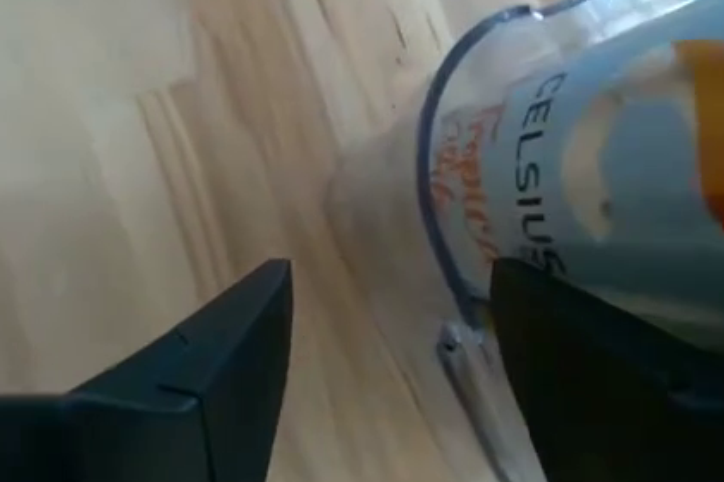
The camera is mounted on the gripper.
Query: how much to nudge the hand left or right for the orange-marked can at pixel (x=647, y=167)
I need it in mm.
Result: Right 32 millimeters.
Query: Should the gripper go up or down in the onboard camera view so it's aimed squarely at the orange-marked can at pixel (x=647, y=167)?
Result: Up.
